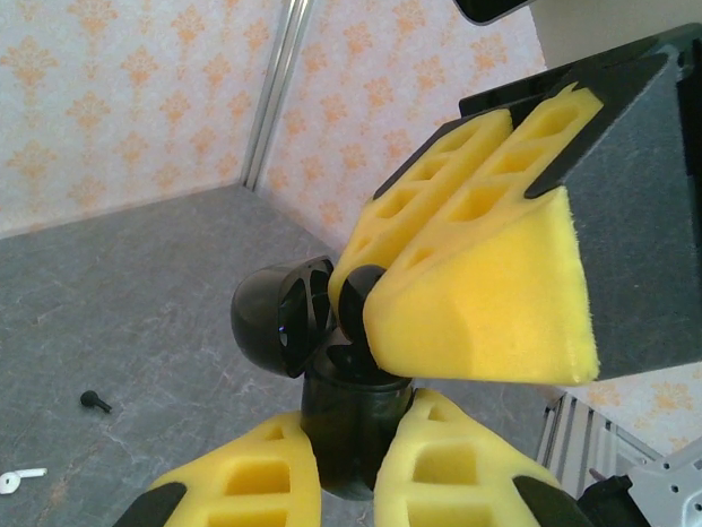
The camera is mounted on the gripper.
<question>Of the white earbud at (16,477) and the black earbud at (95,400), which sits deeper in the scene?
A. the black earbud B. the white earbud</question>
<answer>A</answer>
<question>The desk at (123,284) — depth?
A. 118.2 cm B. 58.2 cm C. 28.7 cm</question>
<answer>B</answer>
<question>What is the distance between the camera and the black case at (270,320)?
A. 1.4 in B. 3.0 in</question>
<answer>B</answer>
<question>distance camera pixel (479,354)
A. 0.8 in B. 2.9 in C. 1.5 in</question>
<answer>B</answer>
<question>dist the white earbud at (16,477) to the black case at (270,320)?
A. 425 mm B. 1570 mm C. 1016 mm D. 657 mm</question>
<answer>A</answer>
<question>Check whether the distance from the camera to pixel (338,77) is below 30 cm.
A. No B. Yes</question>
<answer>A</answer>
